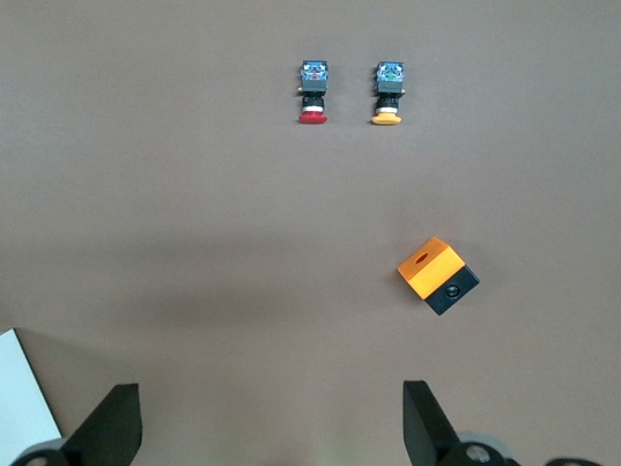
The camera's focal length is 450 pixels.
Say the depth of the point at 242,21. In this image, the depth of the point at 242,21 is roughly 60.0cm.
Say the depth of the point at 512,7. In this image, the depth of the point at 512,7 is roughly 59.9cm.
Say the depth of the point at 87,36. In this image, the depth of the point at 87,36 is roughly 60.3cm.
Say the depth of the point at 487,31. In this image, the depth of the point at 487,31 is roughly 60.5cm.
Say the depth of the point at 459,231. In this image, the depth of the point at 459,231 is roughly 65.2cm.
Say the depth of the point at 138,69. In this image, the depth of the point at 138,69 is roughly 61.1cm.
